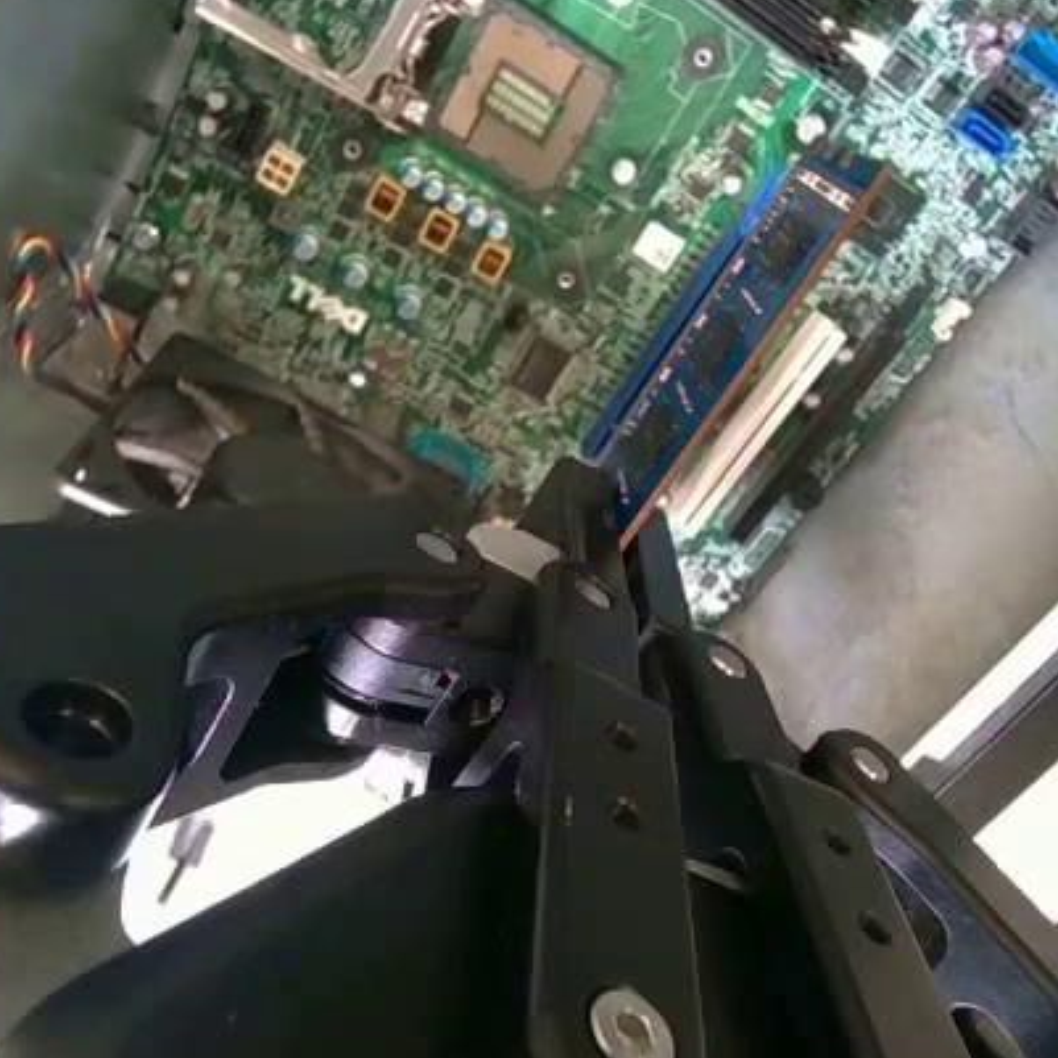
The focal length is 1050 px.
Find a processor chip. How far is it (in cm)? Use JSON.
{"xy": [529, 96], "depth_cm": 30.3}
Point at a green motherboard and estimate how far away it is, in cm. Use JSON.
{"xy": [444, 241], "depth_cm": 31.8}
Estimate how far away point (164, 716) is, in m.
0.074
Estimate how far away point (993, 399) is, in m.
0.317
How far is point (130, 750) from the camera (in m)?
0.070
